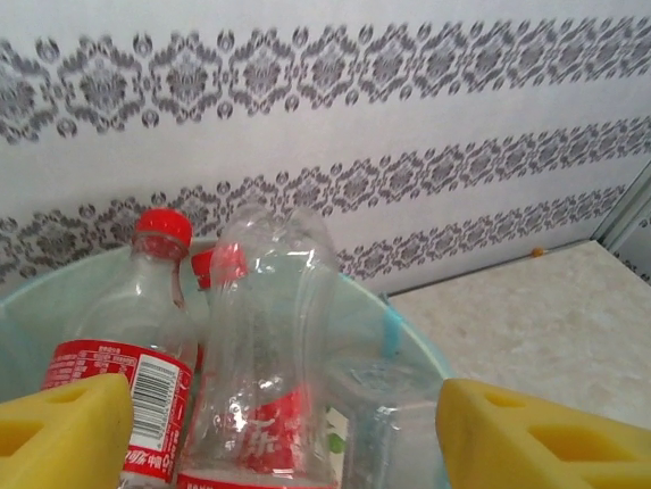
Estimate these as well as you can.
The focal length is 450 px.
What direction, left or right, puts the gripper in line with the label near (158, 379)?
left

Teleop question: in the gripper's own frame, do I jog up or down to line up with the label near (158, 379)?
down

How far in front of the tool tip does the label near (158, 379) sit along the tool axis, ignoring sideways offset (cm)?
7.2

